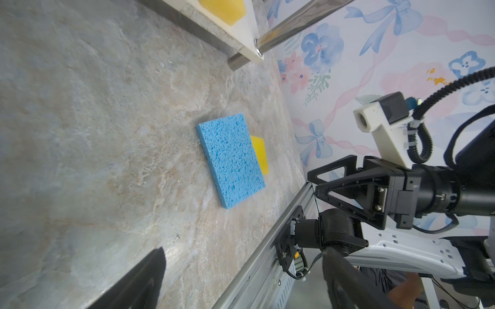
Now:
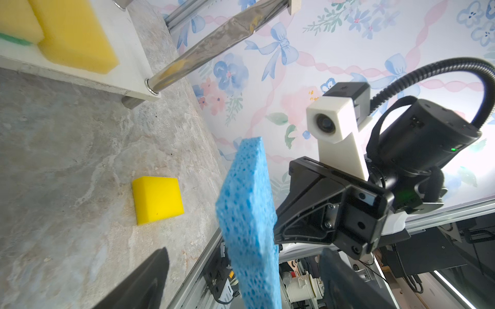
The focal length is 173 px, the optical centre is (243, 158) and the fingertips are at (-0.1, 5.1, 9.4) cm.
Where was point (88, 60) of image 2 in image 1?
[226, 5]
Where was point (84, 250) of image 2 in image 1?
[199, 183]
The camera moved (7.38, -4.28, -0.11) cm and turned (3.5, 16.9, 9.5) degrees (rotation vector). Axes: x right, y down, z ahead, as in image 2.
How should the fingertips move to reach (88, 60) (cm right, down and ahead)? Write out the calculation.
Same point in image 1: (226, 5)
Lens distortion: small
Corrected for the turn = (226, 5) rotated by (-3.5, -16.9, -9.5) degrees = (148, 19)
Shift in x = 148 − 88 = 60 px
Pixels from centre = 148 − 243 = -95 px
Depth = (focal length × move right − pixels from centre × move ahead) ÷ shift = (173 × 7.38 − (-95) × (-0.11)) ÷ 60 = (1276.74 − 10.45) ÷ 60 = 1266.29 ÷ 60 = 21.1 cm
Right of the camera ≈ -18.9 cm
Down from the camera ≈ -11.2 cm
Offset = (right, down, depth) − fingertips = (-18.9, -11.2, 21.1) − (-0.1, 5.1, 9.4) = (-18.8, -16.3, 11.7) cm
Between the fingers? no
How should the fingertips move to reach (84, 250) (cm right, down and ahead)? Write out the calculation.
Same point in image 1: (199, 183)
Lens distortion: small
Corrected for the turn = (199, 183) rotated by (-3.5, -16.9, -9.5) degrees = (144, 210)
Shift in x = 144 − 84 = 60 px
Pixels from centre = 144 − 243 = -99 px
Depth = (focal length × move right − pixels from centre × move ahead) ÷ shift = (173 × 7.38 − (-99) × (-0.11)) ÷ 60 = (1276.74 − 10.89) ÷ 60 = 1265.85 ÷ 60 = 21.1 cm
Right of the camera ≈ -19.4 cm
Down from the camera ≈ 10.5 cm
Offset = (right, down, depth) − fingertips = (-19.4, 10.5, 21.1) − (-0.1, 5.1, 9.4) = (-19.3, 5.4, 11.7) cm
Between the fingers? no
